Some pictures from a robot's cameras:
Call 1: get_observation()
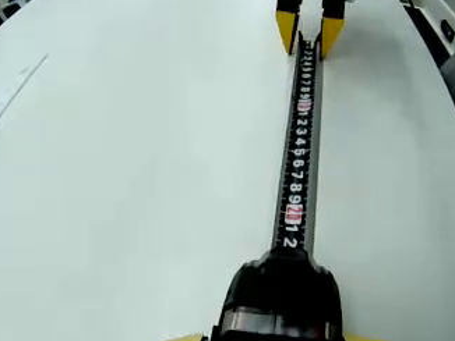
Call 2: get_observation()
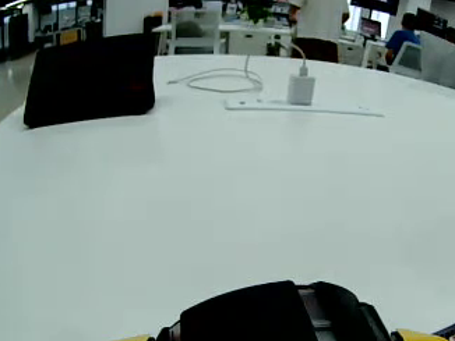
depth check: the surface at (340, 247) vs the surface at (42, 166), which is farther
The surface at (42, 166).
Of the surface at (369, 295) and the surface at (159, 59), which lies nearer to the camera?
The surface at (369, 295).
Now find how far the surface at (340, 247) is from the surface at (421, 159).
9.6 inches.
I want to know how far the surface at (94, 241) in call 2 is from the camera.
8.2 inches.
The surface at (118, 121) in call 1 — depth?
10.8 inches.
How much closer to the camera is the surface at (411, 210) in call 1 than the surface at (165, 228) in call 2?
1.8 inches.
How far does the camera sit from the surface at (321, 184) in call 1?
8.0 inches.
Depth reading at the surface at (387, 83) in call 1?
10.2 inches.
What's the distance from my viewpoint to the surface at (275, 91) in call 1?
10.4 inches.
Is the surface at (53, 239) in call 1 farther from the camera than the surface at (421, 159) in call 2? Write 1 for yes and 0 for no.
0
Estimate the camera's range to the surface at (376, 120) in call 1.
9.1 inches.
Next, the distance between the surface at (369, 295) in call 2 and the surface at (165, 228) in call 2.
6.1 inches.
